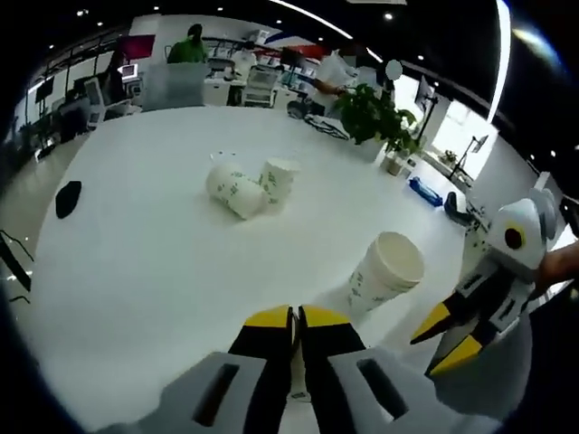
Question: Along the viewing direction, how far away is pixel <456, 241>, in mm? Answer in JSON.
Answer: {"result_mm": 481}

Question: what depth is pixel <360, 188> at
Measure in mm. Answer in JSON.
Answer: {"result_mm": 517}

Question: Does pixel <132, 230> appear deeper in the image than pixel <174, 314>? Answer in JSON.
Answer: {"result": true}

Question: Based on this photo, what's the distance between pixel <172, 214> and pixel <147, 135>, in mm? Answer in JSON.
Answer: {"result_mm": 420}

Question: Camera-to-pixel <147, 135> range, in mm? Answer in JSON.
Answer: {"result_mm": 439}

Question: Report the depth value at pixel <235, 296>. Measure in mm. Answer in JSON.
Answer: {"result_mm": 207}

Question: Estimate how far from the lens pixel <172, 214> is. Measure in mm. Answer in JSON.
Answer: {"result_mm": 265}

